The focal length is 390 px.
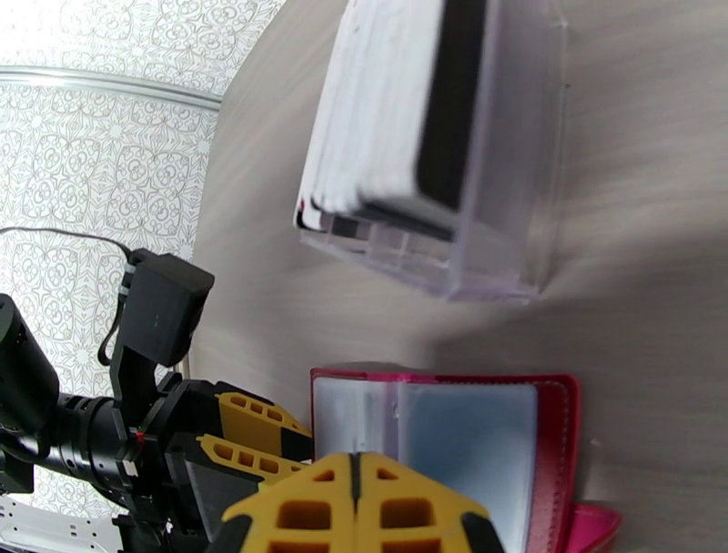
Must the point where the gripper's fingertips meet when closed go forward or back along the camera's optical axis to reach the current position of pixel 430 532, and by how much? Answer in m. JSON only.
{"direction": "back", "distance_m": 0.034}

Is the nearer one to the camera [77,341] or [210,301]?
[210,301]

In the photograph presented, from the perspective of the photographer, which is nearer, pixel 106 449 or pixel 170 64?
pixel 106 449

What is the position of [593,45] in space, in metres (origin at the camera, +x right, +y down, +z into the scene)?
(0.079, -0.080, 0.090)

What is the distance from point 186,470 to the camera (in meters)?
0.147

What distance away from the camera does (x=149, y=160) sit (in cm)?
66.1

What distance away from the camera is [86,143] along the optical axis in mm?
579

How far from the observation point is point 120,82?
1.930 ft

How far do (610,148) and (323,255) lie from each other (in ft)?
0.553

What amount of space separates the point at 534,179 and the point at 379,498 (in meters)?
0.103

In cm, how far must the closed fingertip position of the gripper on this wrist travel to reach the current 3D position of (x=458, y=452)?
4.3

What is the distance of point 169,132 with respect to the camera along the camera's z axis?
682mm

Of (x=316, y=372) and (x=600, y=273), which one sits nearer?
(x=600, y=273)

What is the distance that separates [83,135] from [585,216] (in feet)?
2.762

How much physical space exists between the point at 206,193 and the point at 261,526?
25.12 inches

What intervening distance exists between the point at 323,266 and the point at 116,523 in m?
0.422

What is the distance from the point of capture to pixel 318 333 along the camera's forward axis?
0.223 meters

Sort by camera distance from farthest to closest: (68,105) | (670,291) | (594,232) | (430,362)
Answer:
(68,105), (430,362), (594,232), (670,291)

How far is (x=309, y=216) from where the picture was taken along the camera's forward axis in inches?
4.66

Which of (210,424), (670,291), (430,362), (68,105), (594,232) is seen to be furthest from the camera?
(68,105)

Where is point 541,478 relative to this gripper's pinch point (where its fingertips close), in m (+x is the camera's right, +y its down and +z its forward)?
(0.051, 0.009, 0.002)

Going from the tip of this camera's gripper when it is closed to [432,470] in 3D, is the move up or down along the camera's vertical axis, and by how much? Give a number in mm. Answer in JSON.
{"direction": "down", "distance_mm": 20}

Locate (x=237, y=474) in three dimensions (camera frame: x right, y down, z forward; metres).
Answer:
(-0.055, 0.086, 0.148)

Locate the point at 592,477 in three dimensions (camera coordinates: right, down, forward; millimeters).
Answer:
(67, 56, 82)

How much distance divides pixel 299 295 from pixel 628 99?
0.215m

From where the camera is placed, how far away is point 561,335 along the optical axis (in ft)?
0.331

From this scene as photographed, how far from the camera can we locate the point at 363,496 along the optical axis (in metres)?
0.068
